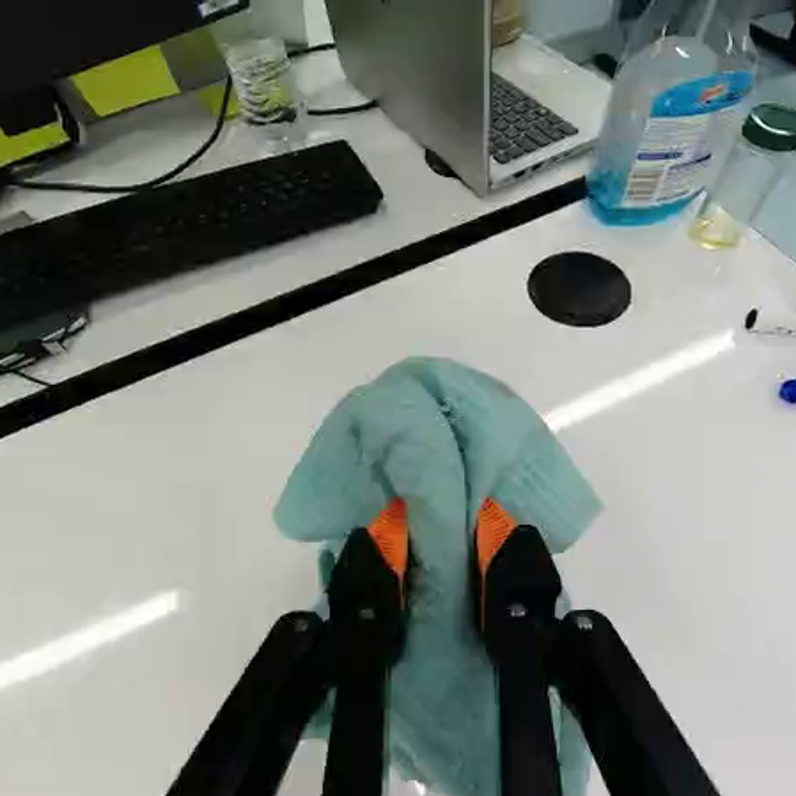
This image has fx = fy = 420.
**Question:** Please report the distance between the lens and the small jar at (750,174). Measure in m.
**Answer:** 0.330 m

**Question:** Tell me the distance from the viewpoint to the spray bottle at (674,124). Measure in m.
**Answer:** 0.326 m

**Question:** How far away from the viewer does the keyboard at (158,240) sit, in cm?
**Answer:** 37.6 cm

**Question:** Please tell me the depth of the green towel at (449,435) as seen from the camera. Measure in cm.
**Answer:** 14.1 cm

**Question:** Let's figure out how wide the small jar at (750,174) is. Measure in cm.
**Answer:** 4.1 cm

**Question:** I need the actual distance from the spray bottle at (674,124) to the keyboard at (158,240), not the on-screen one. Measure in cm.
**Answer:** 44.4 cm

